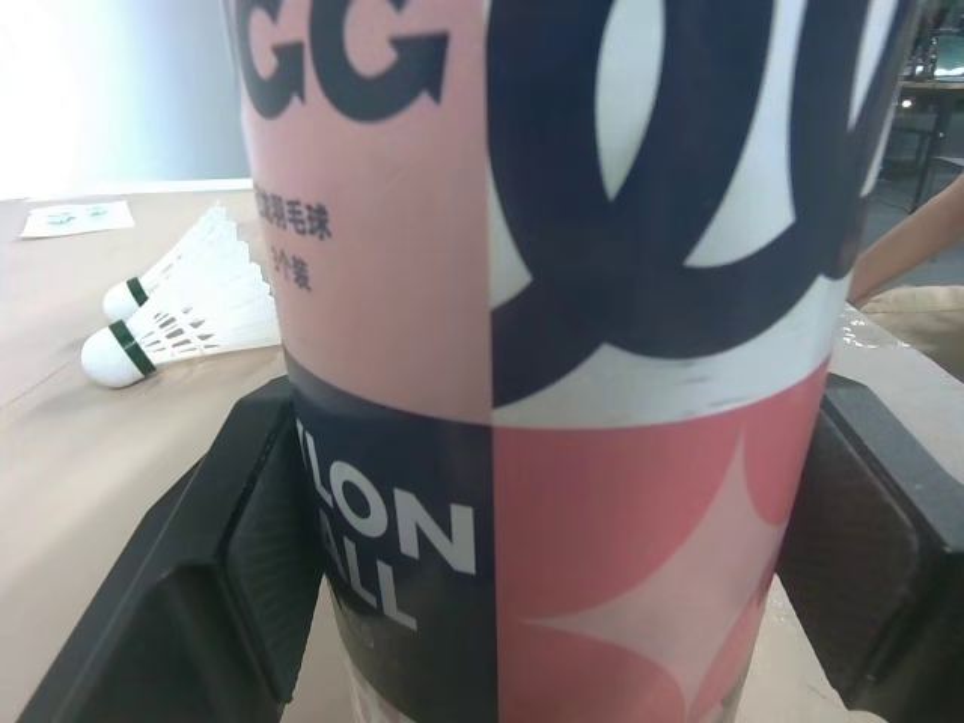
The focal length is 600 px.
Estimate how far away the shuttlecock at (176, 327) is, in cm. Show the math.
True size ≈ 3.4 cm
Edges: (165, 285), (185, 359)
Size in the image = √((185 − 165)² + (359 − 285)²) = 77 px
Depth = focal length × true size / size in the image = 600 × 3.4 / 77 = 26.5 cm
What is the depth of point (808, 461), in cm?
6.8
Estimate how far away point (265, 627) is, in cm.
6.1
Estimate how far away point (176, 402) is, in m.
0.236
